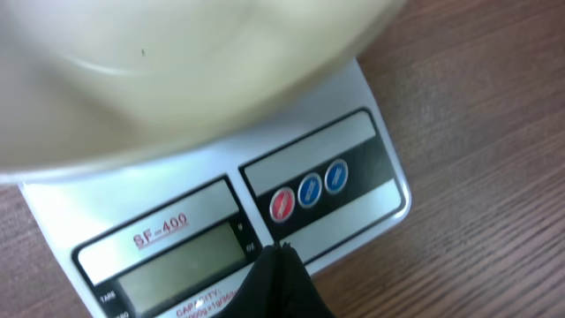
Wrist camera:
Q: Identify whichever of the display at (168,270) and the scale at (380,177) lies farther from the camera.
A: The more distant is the scale.
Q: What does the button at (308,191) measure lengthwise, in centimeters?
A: About 1.6 centimeters.
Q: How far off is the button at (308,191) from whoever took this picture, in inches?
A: 5.2 inches or so.
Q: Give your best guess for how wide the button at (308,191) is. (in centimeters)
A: It's about 1.1 centimeters across.
